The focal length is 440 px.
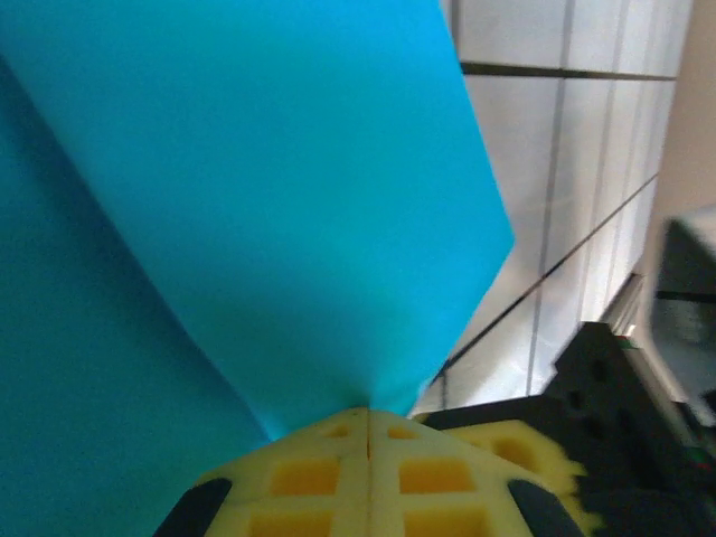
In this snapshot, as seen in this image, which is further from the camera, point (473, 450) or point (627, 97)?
point (627, 97)

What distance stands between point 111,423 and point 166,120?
48 millimetres

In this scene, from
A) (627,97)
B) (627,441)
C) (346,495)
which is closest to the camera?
(346,495)

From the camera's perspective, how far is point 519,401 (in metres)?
0.12

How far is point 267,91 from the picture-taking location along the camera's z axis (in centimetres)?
7.4

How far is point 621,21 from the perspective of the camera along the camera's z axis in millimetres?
255

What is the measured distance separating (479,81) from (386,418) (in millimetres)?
109

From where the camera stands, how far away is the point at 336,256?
91mm

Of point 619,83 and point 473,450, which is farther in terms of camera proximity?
point 619,83

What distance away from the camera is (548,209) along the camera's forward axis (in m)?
0.22

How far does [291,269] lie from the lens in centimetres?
8.5

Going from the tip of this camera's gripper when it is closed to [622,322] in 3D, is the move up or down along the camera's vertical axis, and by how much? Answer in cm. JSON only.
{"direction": "down", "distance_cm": 2.9}

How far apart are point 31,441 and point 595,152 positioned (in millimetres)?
301

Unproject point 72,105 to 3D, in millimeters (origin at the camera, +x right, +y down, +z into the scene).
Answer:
(-37, -21, 57)

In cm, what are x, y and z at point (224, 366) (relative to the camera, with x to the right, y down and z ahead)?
(-2.5, 1.8, 8.5)

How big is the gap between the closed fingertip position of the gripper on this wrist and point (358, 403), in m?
0.01

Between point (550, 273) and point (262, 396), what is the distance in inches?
7.95

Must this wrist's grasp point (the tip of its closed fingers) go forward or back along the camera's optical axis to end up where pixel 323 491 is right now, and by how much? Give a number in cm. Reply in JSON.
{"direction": "back", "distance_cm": 2.1}

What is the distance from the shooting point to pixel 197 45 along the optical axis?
0.06 metres

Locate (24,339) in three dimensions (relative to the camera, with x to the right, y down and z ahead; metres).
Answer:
(-0.044, 0.009, 0.058)

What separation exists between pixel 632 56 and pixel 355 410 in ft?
1.07

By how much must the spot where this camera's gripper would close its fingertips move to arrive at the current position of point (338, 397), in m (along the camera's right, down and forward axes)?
(-0.005, -0.005, 0.007)

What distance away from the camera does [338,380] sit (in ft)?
0.33

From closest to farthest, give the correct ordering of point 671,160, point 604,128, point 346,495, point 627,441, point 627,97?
point 346,495, point 627,441, point 604,128, point 627,97, point 671,160

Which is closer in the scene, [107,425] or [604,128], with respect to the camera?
[107,425]

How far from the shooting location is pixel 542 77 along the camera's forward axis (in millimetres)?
179

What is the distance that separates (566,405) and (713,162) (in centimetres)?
54.3
